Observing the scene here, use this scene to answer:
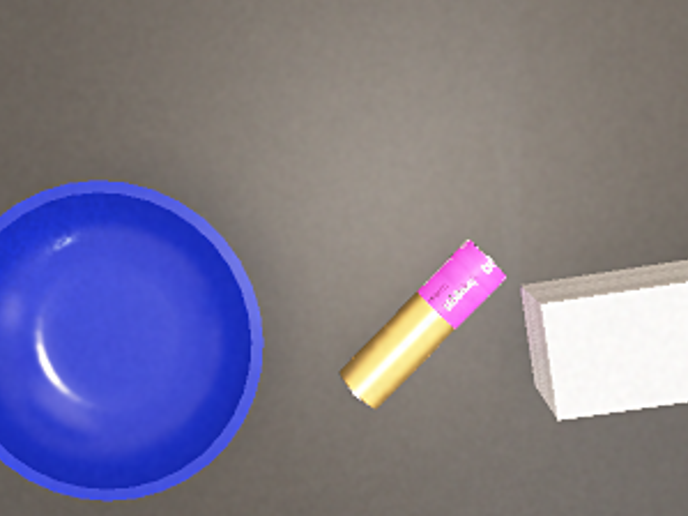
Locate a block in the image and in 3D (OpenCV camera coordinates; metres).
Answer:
[654,335], at (0.073, 0.018, 0.243)

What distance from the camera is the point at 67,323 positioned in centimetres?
28.5

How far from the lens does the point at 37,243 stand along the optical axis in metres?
0.28

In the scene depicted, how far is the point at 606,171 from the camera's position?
0.916ft

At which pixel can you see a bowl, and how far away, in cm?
[104, 339], 28.5 cm

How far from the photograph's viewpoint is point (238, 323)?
0.27 meters

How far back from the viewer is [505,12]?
0.907 ft

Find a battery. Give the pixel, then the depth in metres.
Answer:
(422, 325), 0.270 metres
